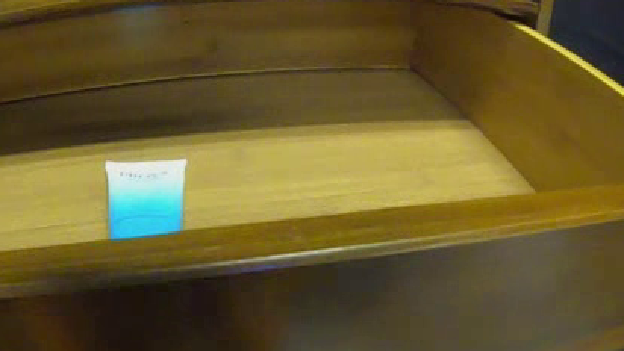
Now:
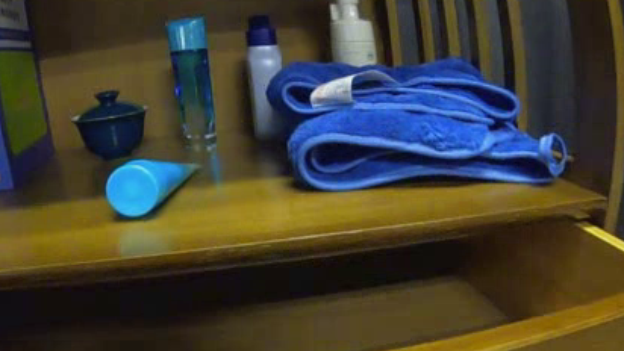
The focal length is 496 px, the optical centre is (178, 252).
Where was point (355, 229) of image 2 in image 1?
out of view
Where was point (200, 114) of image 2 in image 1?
out of view
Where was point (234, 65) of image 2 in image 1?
out of view
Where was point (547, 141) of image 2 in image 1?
out of view
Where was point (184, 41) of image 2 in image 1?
out of view
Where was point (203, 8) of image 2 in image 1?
out of view
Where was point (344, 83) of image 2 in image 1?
out of view
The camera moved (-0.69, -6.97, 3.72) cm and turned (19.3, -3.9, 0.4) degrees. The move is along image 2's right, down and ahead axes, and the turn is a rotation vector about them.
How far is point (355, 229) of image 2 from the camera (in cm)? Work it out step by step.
Match in image 1: out of view, so can't triangulate
Depth by eye: about 22.5 cm
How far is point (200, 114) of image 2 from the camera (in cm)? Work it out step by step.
Match in image 1: out of view, so can't triangulate
Depth by eye: about 44.9 cm
